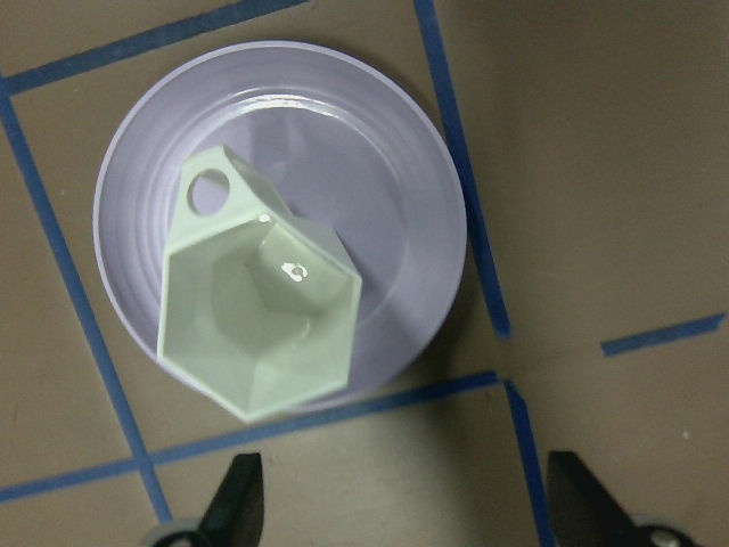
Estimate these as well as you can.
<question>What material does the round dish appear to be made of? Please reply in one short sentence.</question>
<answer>It appears to be made of plastic.</answer>
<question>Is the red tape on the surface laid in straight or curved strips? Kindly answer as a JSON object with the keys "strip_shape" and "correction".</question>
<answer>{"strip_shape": "straight", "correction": "The tape is blue, not red."}</answer>
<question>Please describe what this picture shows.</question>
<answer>A pale green hexagonal cup with a round hole in its handle rests on a lavender plate, which sits on a brownish surface marked with strips of blue tape, while dark gripper fingers are visible at the bottom edge.</answer>
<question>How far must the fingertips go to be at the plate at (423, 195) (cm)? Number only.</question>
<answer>17.2</answer>
